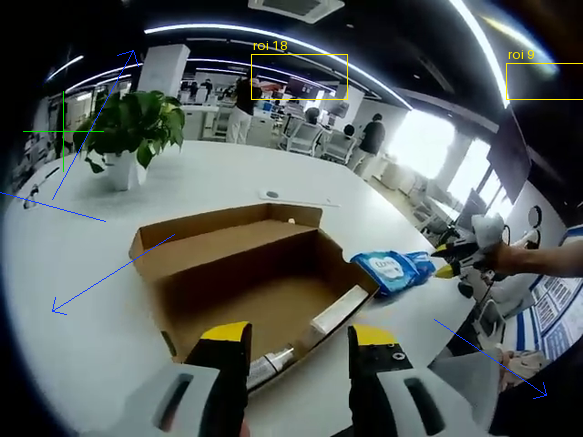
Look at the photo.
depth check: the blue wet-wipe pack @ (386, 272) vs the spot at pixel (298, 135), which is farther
spot at pixel (298, 135)
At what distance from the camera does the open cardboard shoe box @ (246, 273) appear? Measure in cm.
28.2
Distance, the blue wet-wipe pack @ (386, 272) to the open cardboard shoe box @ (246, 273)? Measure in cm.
29.8
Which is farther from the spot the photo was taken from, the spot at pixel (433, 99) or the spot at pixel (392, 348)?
spot at pixel (433, 99)
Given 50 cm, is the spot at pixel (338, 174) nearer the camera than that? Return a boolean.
False
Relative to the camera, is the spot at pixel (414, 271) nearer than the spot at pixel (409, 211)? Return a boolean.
True
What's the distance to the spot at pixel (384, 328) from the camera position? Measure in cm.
32.3
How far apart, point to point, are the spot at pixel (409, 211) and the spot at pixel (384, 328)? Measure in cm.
350.1
